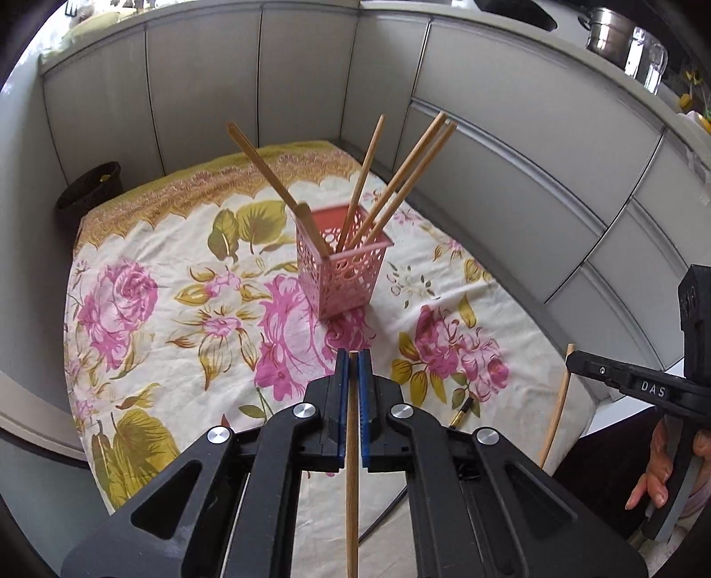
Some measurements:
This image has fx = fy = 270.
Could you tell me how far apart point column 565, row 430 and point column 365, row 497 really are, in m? Approximately 0.266 meters
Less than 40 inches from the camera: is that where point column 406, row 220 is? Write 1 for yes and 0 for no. 1
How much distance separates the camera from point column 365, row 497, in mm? Approximately 198 millimeters
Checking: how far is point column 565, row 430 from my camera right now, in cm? Approximately 24.3 centimeters
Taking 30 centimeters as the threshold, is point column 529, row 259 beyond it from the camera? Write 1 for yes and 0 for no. 1
